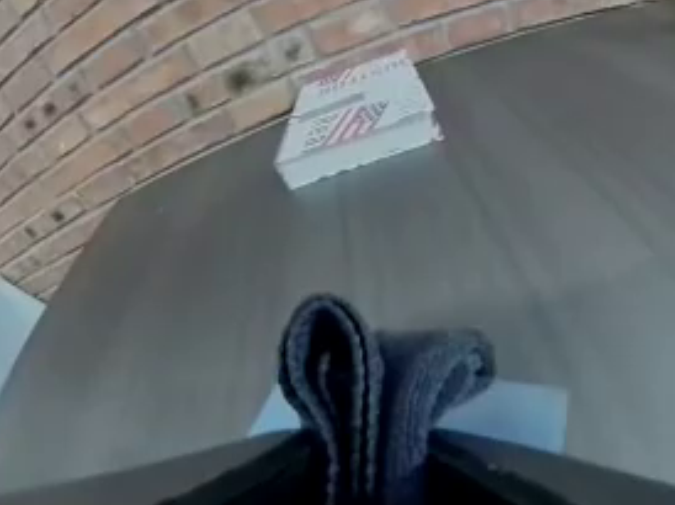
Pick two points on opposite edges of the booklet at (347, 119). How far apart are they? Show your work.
Physical size ≈ 16.9 cm
Endpoints: (281, 142), (428, 92)
Size in pixels = √((428 − 281)² + (142 − 92)²) = 155 px
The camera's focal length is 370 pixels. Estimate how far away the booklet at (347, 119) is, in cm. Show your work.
Distance from the camera = focal length × physical size ÷ size in pixels = 370 × 16.9 ÷ 155 = 40.3 cm
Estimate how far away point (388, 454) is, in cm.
9.0
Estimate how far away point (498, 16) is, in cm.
49.7
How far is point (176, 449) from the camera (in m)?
0.205
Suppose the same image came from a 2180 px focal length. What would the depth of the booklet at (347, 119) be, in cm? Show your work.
Distance from the camera = focal length × physical size ÷ size in pixels = 2180 × 16.9 ÷ 155 = 237.7 cm
